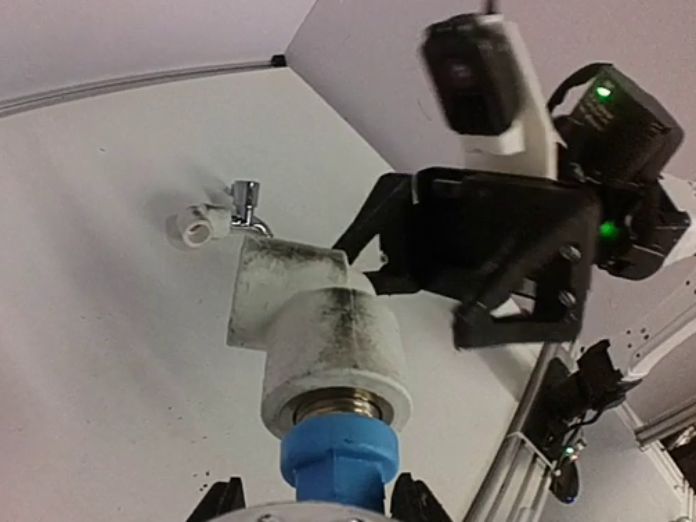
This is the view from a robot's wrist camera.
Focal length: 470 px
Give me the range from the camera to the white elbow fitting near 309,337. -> Around 11.2 cm
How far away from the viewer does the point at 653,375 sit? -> Around 73.1 cm
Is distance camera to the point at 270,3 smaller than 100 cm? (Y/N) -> Y
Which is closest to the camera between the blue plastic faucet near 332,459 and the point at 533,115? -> The blue plastic faucet near 332,459
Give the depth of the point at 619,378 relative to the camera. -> Around 54.1 cm
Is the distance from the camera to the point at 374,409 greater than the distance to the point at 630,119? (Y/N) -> N
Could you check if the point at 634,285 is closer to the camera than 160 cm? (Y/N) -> Y
